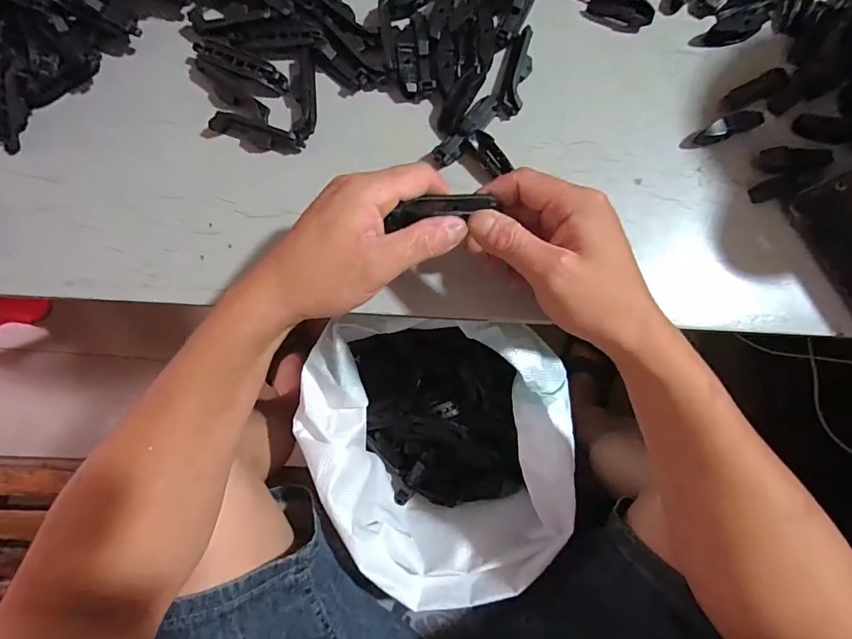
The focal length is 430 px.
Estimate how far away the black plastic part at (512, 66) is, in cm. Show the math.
Edge pixels: (527, 25), (510, 117)
Physical size ≈ 7.5 cm
Apparent size = √((527 − 510)² + (117 − 25)²) = 94 px
Distance = focal length × physical size / apparent size = 430 × 7.5 / 94 = 34.3 cm
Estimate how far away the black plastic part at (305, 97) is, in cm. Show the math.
Edge pixels: (307, 48), (302, 146)
Physical size ≈ 7.9 cm
Apparent size = √((307 − 302)² + (146 − 48)²) = 98 px
Distance = focal length × physical size / apparent size = 430 × 7.9 / 98 = 34.7 cm
